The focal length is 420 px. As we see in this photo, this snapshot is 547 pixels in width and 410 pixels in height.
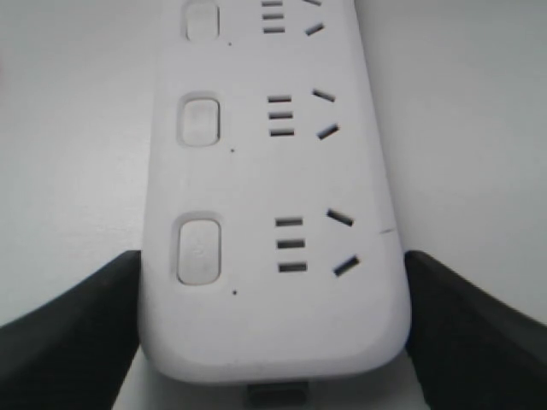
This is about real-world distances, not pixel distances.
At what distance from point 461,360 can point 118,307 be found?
0.078 metres

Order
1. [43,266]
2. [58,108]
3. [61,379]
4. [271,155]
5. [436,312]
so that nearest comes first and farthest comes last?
[61,379]
[436,312]
[271,155]
[43,266]
[58,108]

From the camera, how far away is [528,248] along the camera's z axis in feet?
0.462

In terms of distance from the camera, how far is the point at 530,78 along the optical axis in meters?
0.170

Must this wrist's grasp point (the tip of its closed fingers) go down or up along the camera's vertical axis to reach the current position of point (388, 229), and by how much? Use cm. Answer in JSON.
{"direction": "up", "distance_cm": 2.0}

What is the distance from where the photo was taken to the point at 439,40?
17.9cm

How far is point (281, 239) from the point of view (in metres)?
0.111

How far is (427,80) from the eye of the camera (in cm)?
17.1

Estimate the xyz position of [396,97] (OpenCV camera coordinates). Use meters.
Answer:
(0.049, -0.035, 0.168)

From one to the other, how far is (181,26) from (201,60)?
0.017 m

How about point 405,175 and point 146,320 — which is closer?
point 146,320

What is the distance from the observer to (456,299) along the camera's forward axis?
3.62 inches

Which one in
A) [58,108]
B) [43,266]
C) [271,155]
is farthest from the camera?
[58,108]

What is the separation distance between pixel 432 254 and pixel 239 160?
72 mm

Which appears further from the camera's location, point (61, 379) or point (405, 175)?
point (405, 175)

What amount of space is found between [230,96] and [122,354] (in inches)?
3.07

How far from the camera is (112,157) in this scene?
0.161 m

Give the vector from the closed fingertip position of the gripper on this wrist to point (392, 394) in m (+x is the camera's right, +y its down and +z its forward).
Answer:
(0.034, 0.029, 0.005)

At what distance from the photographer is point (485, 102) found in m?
0.166

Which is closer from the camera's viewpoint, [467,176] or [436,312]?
[436,312]

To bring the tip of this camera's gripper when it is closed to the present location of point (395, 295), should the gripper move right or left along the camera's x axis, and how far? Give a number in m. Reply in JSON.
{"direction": "right", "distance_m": 0.029}

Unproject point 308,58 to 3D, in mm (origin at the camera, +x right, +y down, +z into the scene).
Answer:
(12, -41, 136)

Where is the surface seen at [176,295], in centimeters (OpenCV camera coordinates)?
(-2.4, 2.7, 10.6)

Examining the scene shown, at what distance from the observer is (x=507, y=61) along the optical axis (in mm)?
173

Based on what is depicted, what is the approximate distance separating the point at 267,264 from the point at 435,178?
0.078 metres

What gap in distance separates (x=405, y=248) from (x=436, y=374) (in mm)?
47

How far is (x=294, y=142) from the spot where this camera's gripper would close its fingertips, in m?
0.045
